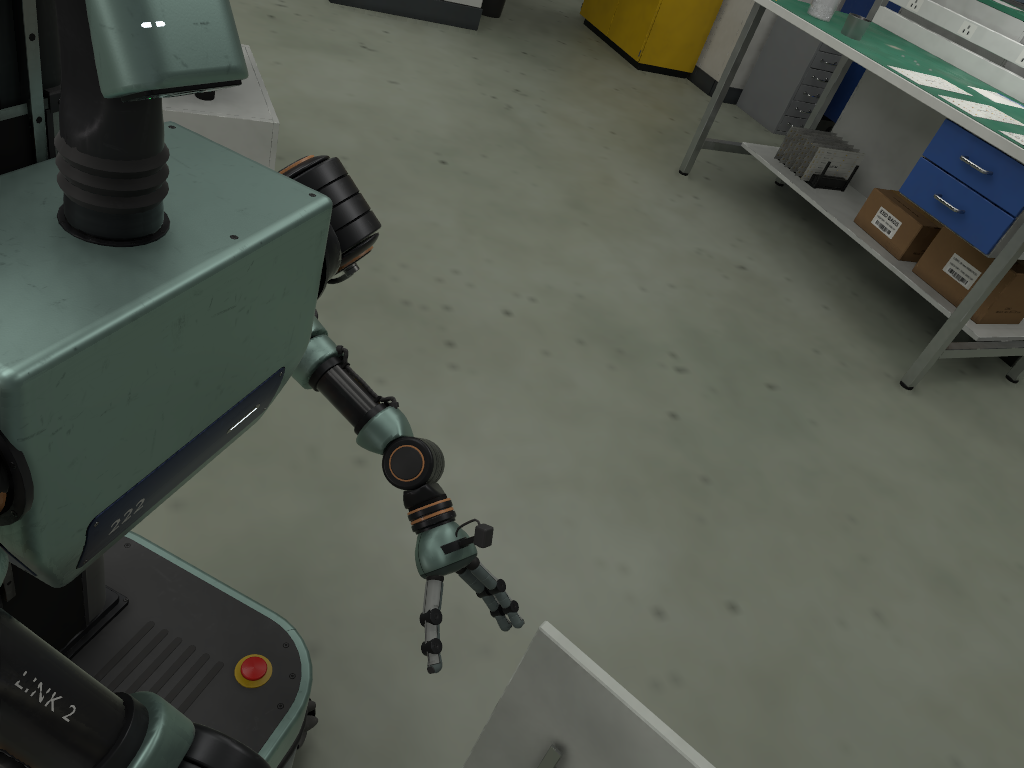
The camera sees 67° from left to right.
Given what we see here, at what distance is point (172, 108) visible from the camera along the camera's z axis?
5.653 ft

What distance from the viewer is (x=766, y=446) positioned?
7.217 feet

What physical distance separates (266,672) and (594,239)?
216.7cm

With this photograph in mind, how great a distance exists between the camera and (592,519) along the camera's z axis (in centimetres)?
178.1

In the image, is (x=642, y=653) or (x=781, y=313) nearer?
(x=642, y=653)

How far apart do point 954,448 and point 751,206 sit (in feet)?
5.161

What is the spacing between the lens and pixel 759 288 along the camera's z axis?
298.1 cm

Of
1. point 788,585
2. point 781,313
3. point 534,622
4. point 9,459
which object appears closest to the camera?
point 9,459

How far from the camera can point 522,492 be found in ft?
5.845

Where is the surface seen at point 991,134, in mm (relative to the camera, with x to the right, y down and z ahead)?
(1462, -761, 2370)

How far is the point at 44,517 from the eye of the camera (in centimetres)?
48.3

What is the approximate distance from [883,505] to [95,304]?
2.146 metres

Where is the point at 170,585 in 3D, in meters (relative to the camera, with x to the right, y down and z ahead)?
(-0.478, 0.282, 1.087)

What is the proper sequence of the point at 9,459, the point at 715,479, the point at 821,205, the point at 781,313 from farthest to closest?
1. the point at 821,205
2. the point at 781,313
3. the point at 715,479
4. the point at 9,459

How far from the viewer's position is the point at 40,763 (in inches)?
18.82

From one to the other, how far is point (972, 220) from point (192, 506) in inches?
94.58

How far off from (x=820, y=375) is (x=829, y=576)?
3.034ft

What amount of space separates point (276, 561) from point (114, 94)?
3.846 feet

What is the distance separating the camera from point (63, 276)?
477 millimetres

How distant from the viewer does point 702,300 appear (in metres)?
2.767

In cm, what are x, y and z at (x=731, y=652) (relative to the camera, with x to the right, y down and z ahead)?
(45.3, 55.5, 160.6)

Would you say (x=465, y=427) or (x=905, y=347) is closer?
(x=465, y=427)

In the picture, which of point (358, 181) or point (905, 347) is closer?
point (358, 181)
